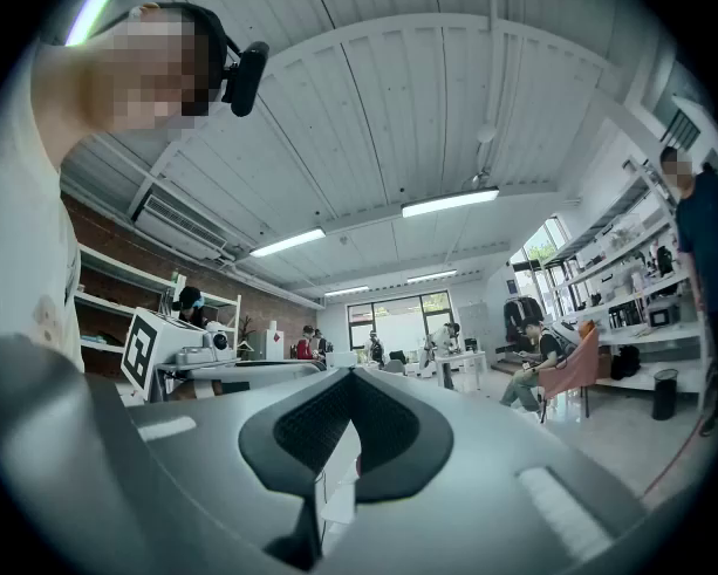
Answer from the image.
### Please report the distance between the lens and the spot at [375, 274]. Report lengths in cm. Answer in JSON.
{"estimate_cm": 412.2}

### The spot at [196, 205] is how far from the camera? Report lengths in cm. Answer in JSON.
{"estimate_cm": 165.6}

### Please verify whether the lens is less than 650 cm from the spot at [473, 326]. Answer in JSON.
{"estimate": true}

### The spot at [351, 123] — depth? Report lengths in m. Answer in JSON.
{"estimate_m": 1.218}

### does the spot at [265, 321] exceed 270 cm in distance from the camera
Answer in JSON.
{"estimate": true}

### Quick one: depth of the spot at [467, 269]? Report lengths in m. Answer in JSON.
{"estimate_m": 4.973}

